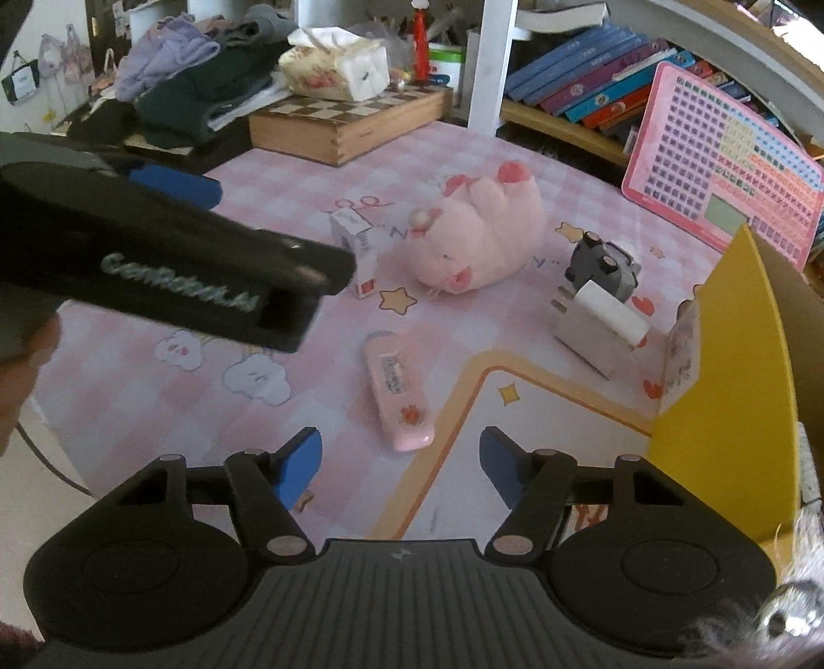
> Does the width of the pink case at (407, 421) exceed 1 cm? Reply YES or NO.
YES
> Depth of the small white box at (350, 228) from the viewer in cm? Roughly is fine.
Maybe 22 cm.
